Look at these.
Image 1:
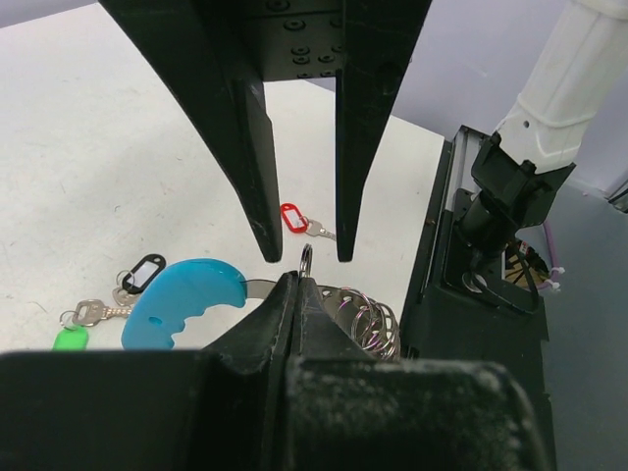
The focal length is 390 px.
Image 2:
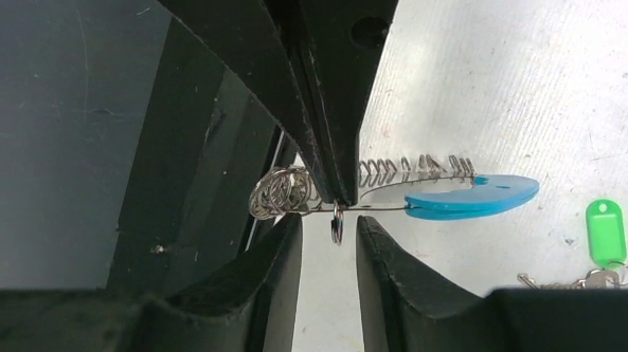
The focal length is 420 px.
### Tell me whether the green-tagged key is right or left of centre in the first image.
left

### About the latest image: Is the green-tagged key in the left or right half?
right

